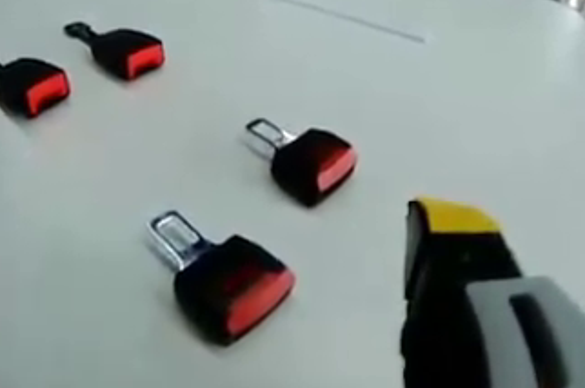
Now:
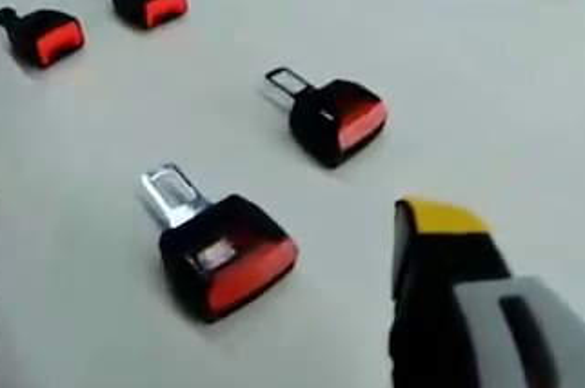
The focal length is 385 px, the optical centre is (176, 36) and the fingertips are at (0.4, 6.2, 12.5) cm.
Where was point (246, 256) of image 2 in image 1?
[253, 286]
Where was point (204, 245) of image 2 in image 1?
[215, 280]
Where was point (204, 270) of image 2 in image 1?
[218, 301]
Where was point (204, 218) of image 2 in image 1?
[210, 257]
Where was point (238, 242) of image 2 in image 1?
[246, 275]
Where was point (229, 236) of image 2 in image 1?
[237, 271]
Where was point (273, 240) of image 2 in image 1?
[274, 271]
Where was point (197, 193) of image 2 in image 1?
[199, 236]
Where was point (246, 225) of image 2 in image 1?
[250, 261]
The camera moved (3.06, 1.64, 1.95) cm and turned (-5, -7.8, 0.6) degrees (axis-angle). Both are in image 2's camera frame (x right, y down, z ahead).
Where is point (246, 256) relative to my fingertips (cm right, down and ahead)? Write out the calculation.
Same point in image 1: (253, 286)
Lens distortion: too large to triangulate
Depth by eye ≈ 13.5 cm
Right of the camera ≈ 2.8 cm
Down from the camera ≈ 8.9 cm
From the fingertips = (right, down, depth) - fingertips = (2.8, 8.9, 13.5) - (0.4, 6.2, 12.5) = (2.4, 2.7, 1.0) cm
Between the fingers? no
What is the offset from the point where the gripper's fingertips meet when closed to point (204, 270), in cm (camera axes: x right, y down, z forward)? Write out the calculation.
Same point in image 1: (218, 301)
Lens distortion: too large to triangulate
Depth by eye ≈ 13.1 cm
Right of the camera ≈ 1.1 cm
Down from the camera ≈ 9.2 cm
From the fingertips = (right, down, depth) - fingertips = (1.1, 9.2, 13.1) - (0.4, 6.2, 12.5) = (0.7, 3.0, 0.6) cm
Between the fingers? no
